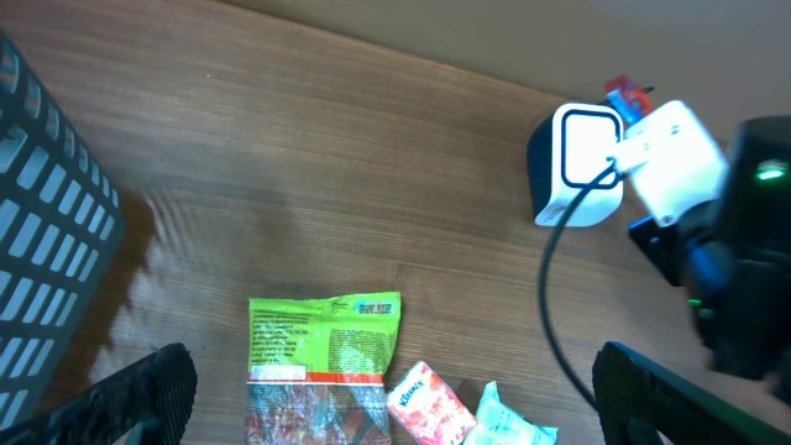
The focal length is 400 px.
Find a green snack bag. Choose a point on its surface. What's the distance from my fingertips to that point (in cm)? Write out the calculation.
Where the fingertips would meet: pixel (392, 365), depth ≈ 9.5 cm
Green snack bag: pixel (323, 340), depth ≈ 36.3 cm
Ahead = object depth - fingertip depth = 36.3 - 9.5 = 26.8 cm
Right of the fingertips ≈ -6.5 cm
Down from the fingertips ≈ 7.2 cm
Straight-line distance = sqrt(ahead^2 + right^2 + down^2) = sqrt(26.8^2 + (-6.5)^2 + 7.2^2) = 28.5 cm
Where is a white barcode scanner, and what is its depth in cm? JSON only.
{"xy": [575, 137], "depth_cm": 42.9}
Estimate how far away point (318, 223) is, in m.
0.428
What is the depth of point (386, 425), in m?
0.353
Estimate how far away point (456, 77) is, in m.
0.532
